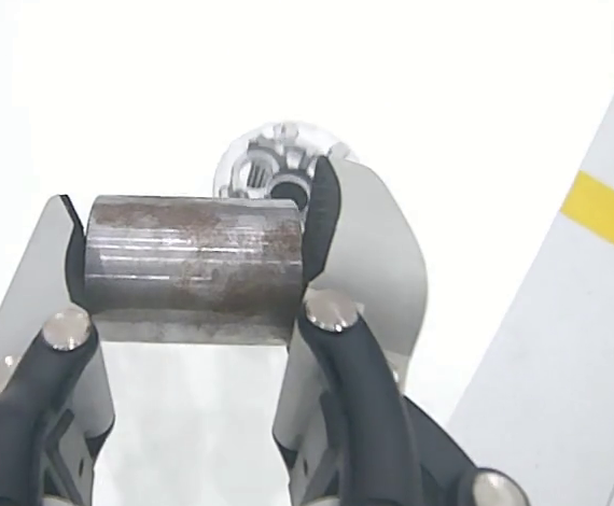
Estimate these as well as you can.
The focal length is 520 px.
From where the camera stands, is the spot at pixel 210,242 or the spot at pixel 374,482 closer?

the spot at pixel 374,482

Give me the difference in range between the spot at pixel 474,17 and the spot at pixel 38,257, the first being farther.

approx. 0.187 m

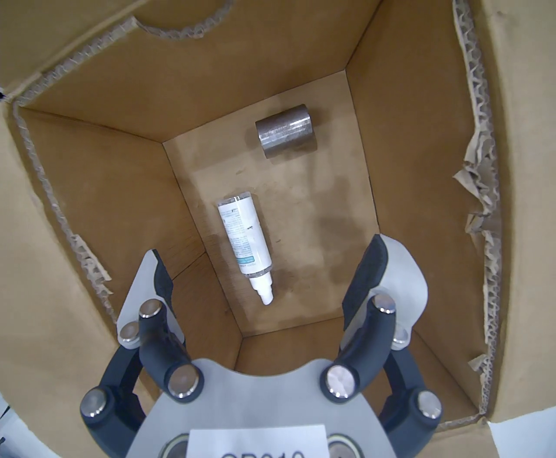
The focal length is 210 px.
From where the camera stands, is the cardboard box at 108,183 or the white spray bottle at 247,238 closer?

the cardboard box

Give me the difference in range between the dull metal cylinder at 287,130 and the spot at pixel 52,236, the first being farther.

approx. 0.081 m

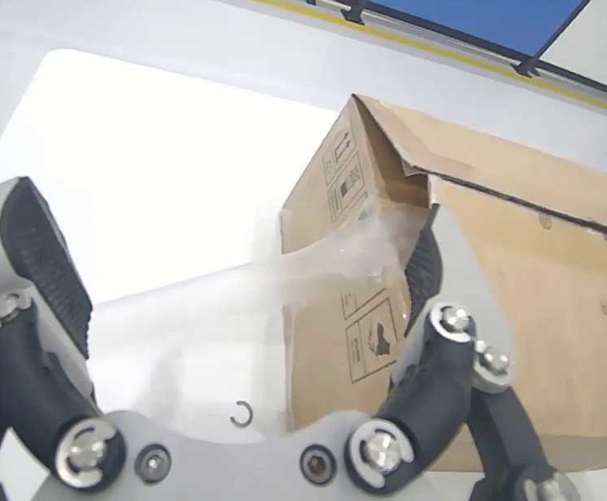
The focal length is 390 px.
From where the camera stands, is the box at 554,321 or the spot at pixel 523,434 closer?

the spot at pixel 523,434

Give me the difference in range between the spot at pixel 176,327 and the spot at pixel 19,407, the first being farther.

approx. 0.254 m

